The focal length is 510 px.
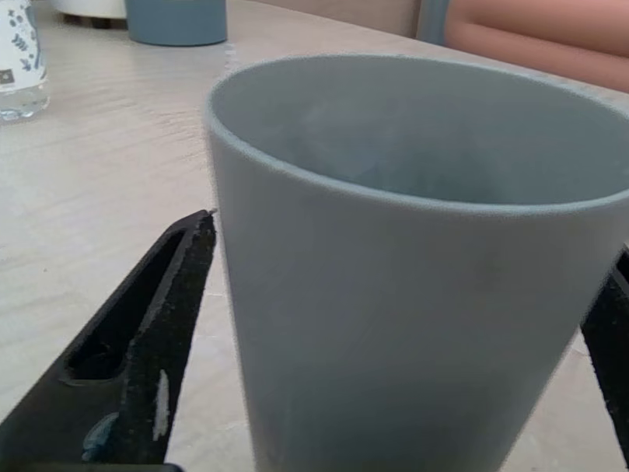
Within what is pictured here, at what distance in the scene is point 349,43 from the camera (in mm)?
690

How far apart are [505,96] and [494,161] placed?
0.051ft

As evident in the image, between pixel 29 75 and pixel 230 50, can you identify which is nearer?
pixel 29 75

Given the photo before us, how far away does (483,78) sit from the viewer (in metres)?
0.115

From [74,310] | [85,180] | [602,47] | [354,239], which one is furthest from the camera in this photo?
[602,47]

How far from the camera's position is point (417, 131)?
0.128 metres

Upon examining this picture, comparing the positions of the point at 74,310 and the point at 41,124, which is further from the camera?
the point at 41,124

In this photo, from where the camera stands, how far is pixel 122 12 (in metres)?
0.648

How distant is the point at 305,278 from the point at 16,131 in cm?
36.0

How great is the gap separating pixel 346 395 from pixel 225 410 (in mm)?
87

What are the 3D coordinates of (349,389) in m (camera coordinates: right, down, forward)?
(0.006, 0.025, 0.082)

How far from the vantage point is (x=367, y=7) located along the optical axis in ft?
4.313

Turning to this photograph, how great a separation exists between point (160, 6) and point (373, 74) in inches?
21.74

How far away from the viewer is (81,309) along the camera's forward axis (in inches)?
7.74

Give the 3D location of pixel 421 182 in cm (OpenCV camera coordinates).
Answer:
(2.8, -1.4, 13.2)

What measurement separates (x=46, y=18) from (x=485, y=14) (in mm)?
991

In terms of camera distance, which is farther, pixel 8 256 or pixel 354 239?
pixel 8 256

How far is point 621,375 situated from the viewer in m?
0.093

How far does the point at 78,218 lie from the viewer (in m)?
0.259

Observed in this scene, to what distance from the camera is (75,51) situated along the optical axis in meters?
0.565

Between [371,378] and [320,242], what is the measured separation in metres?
0.026

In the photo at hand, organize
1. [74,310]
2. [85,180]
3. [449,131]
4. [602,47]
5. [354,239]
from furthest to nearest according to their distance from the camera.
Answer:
[602,47], [85,180], [74,310], [449,131], [354,239]

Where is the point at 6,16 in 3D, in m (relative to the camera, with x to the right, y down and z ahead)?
(-0.204, -0.145, 0.344)
